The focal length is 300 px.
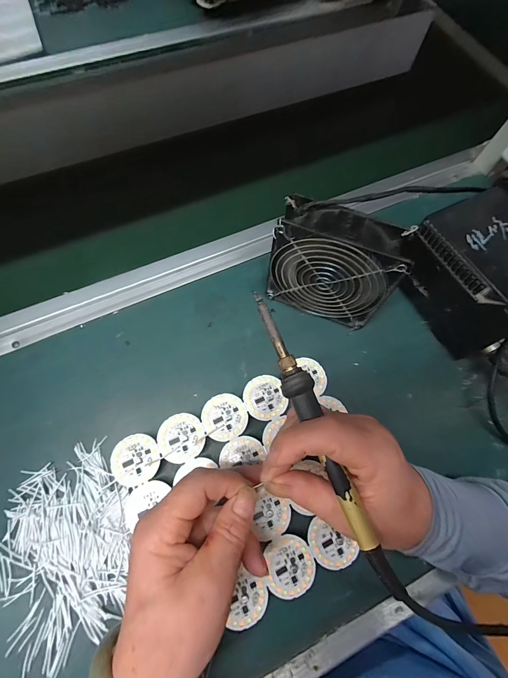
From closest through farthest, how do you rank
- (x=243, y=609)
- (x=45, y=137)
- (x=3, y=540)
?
(x=243, y=609) → (x=3, y=540) → (x=45, y=137)

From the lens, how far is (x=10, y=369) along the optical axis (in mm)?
320

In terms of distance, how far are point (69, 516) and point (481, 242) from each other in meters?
0.467

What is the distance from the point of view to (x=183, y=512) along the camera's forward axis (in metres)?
0.185

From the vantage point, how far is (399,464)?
187mm

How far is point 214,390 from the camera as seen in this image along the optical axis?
0.317 meters

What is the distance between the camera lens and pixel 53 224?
48.0 cm

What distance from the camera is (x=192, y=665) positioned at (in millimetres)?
158

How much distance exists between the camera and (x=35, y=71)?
0.493 meters

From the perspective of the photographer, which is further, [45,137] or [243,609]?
[45,137]

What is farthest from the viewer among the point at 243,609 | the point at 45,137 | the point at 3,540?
the point at 45,137

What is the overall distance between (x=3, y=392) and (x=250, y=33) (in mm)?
719

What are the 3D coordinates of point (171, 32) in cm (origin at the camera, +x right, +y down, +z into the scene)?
(-15.6, -57.5, 55.7)

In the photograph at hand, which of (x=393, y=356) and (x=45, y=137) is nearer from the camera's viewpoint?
(x=393, y=356)

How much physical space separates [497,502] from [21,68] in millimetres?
849

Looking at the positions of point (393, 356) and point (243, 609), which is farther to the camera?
point (393, 356)

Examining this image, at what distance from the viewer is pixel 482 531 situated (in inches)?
8.27

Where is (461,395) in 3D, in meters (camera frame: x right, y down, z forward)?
(0.226, 0.061, 0.322)

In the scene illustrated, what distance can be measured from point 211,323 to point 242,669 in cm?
30.7

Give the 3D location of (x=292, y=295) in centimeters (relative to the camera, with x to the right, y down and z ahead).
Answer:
(4.4, -4.9, 33.5)

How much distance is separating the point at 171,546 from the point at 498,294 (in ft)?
1.071

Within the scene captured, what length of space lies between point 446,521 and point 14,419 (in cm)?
39.5

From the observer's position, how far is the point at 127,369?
32.4cm
